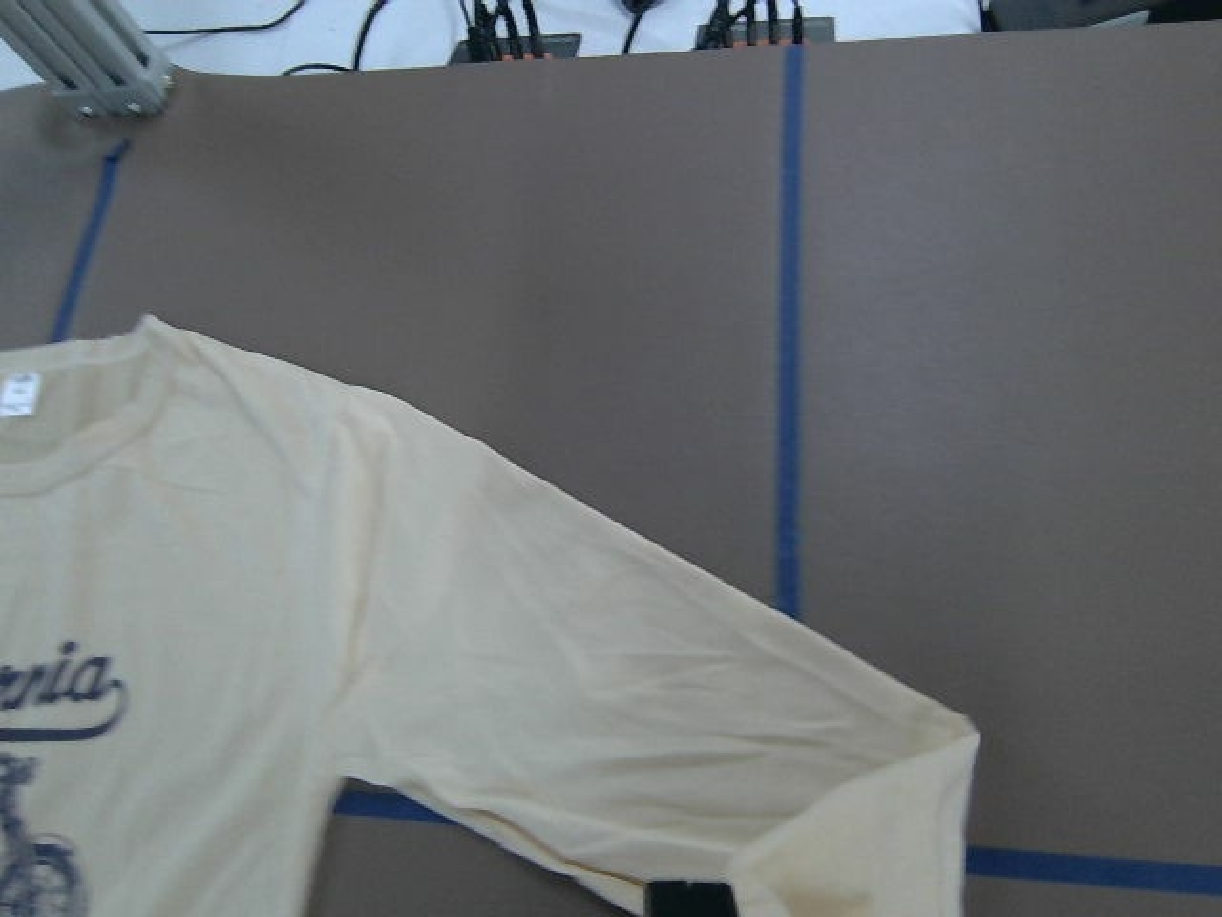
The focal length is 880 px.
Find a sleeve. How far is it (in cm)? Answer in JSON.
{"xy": [558, 686], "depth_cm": 37.6}
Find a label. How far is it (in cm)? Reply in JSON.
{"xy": [20, 392], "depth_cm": 47.9}
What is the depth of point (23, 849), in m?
0.386
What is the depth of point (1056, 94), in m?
0.444
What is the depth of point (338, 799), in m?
0.374
